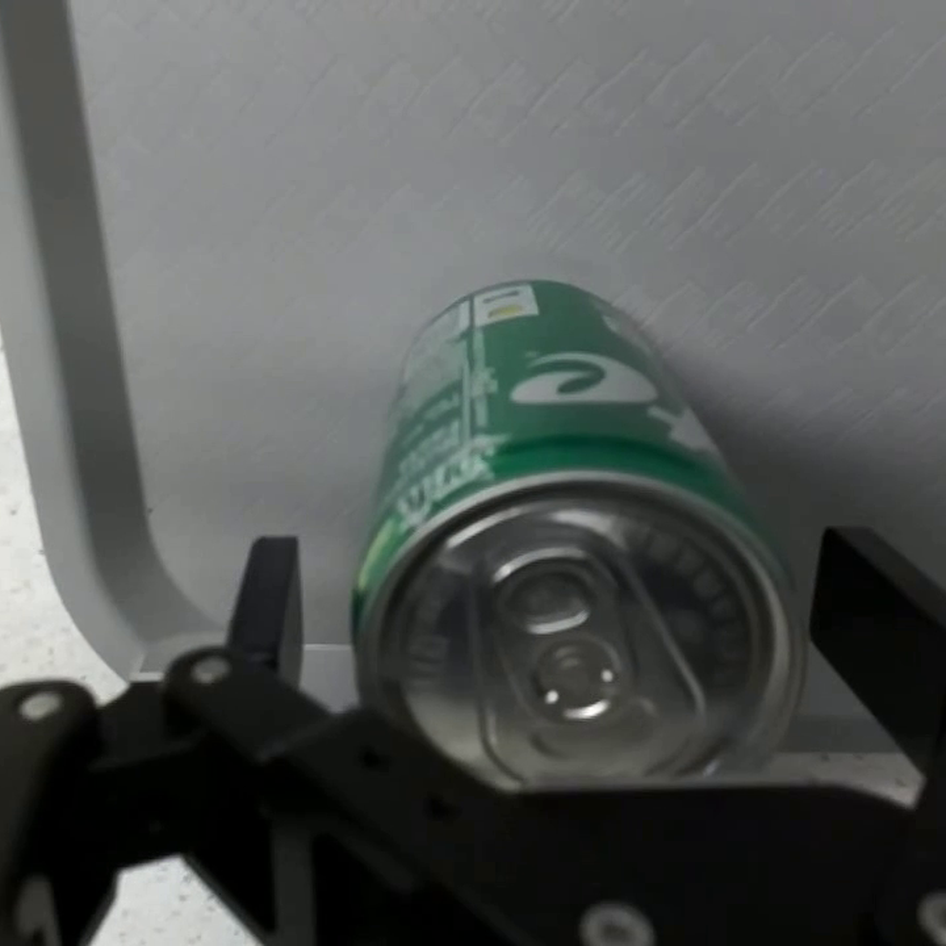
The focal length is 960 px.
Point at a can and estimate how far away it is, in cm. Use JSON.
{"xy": [582, 639], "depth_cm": 11.5}
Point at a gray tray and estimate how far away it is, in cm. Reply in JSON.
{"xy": [874, 188], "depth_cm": 19.1}
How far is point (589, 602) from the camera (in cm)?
11.3
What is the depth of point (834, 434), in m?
0.21
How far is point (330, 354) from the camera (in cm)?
21.3
